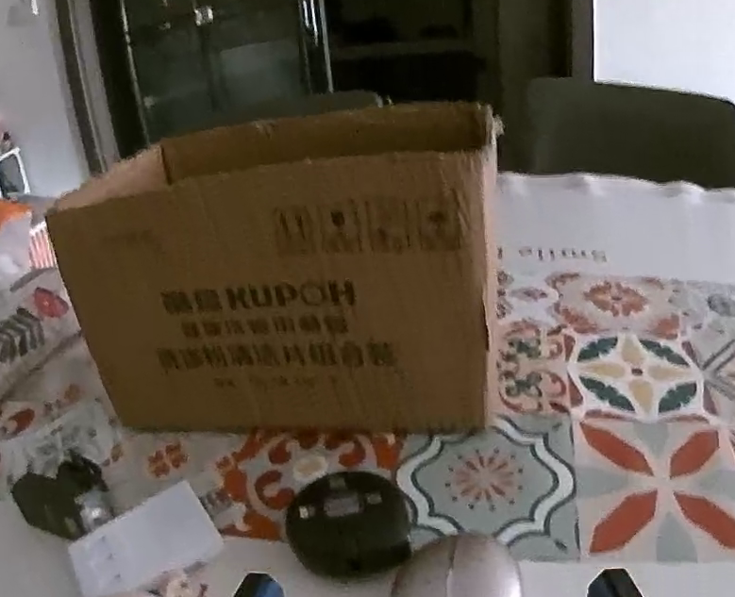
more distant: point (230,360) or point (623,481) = point (230,360)
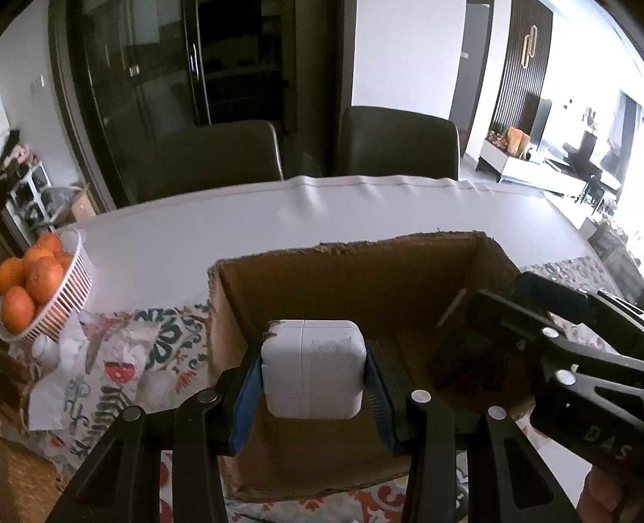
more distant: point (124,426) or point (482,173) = point (482,173)
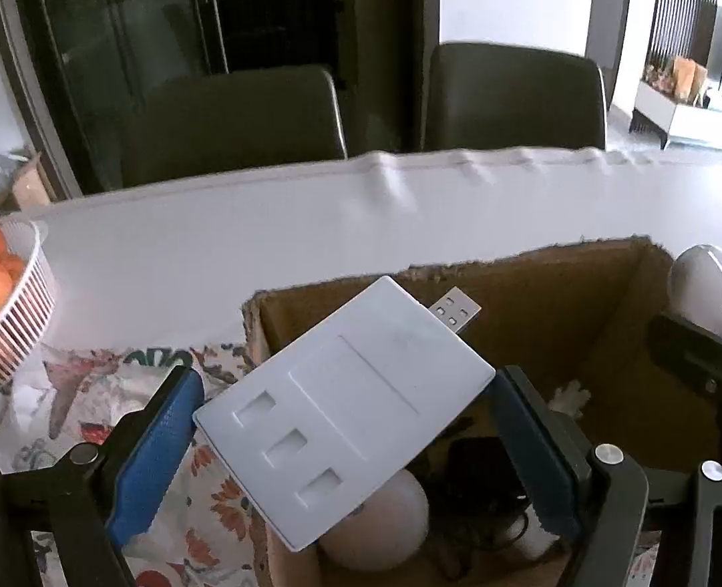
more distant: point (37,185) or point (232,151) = point (37,185)
